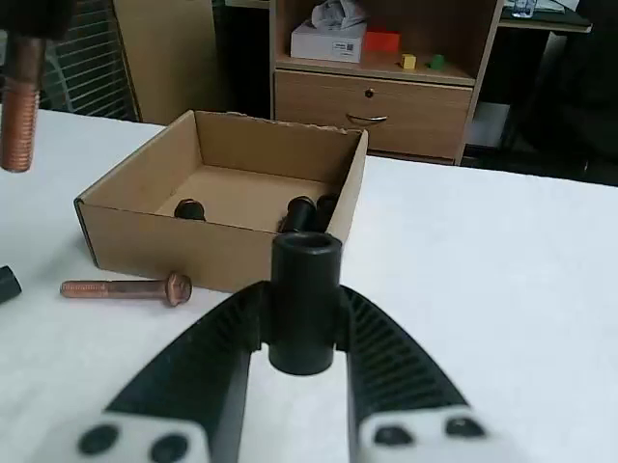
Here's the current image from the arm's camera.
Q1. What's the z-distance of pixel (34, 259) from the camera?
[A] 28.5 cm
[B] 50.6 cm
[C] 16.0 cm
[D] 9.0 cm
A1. [A] 28.5 cm

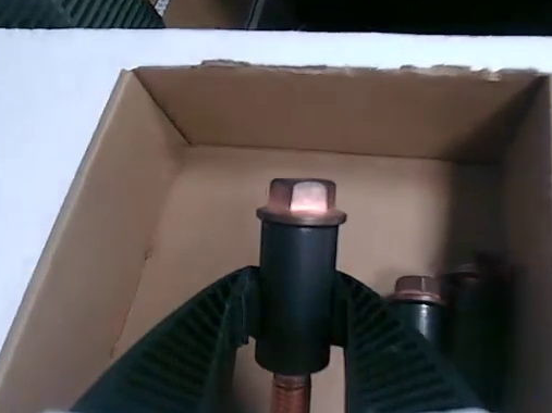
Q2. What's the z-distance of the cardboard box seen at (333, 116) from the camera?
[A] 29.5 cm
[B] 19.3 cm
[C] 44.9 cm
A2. [B] 19.3 cm

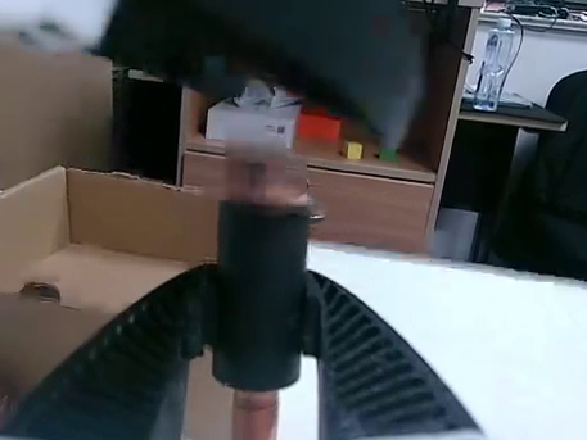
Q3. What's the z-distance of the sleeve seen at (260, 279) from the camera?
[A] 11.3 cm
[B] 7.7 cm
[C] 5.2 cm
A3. [A] 11.3 cm

